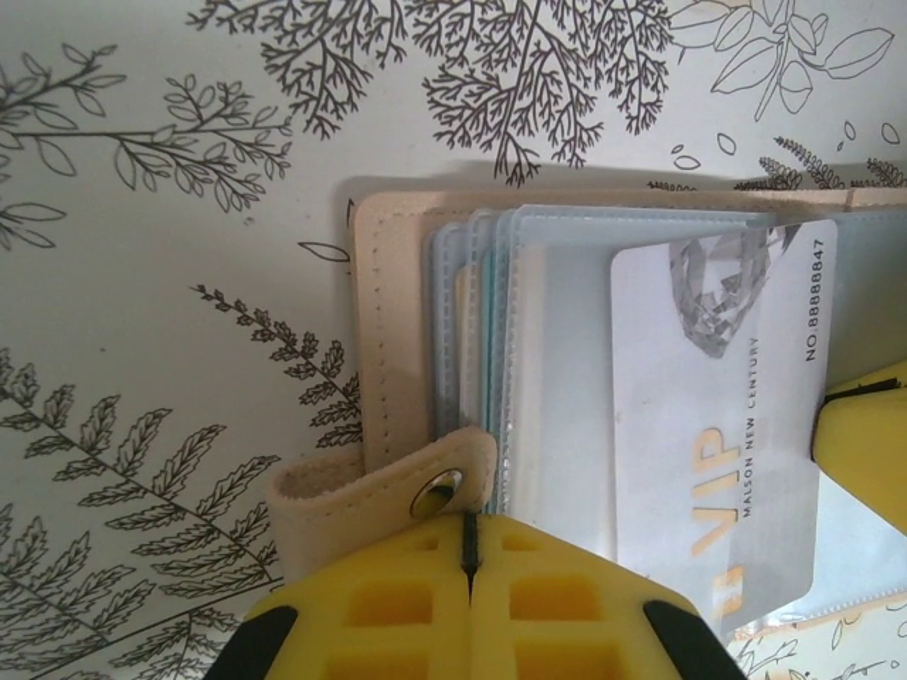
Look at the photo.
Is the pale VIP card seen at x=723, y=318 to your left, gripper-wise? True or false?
False.
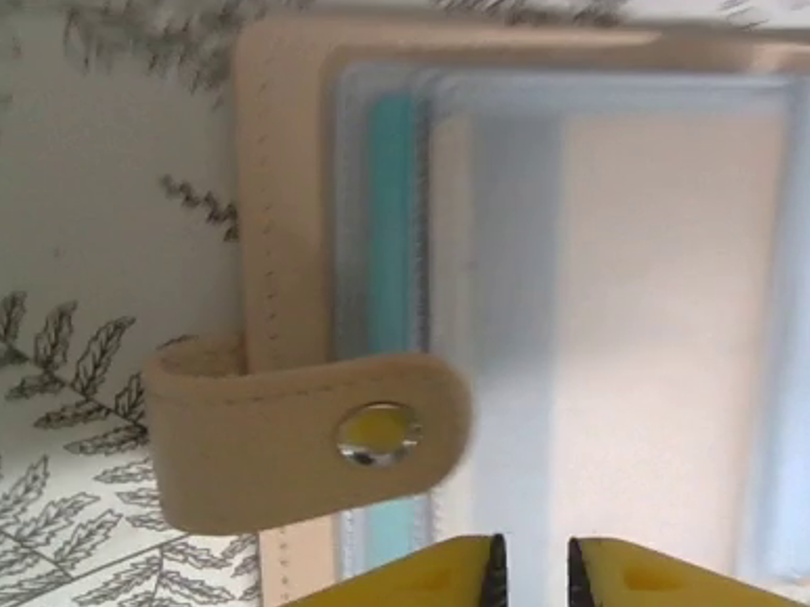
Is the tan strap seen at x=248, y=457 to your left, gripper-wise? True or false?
True.
